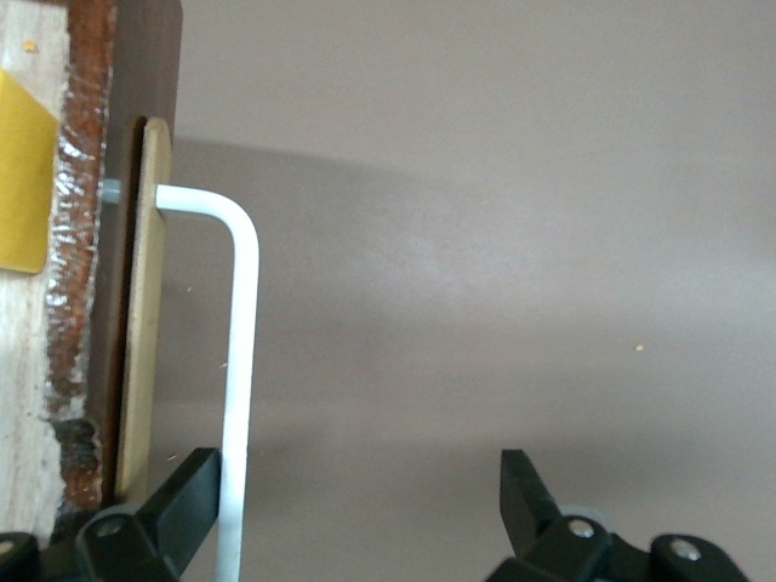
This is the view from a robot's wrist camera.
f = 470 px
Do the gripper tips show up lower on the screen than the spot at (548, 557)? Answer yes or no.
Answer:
No
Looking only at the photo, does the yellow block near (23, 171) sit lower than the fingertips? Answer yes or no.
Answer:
No
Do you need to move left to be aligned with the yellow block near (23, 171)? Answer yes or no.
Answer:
Yes
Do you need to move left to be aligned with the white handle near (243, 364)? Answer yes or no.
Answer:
Yes
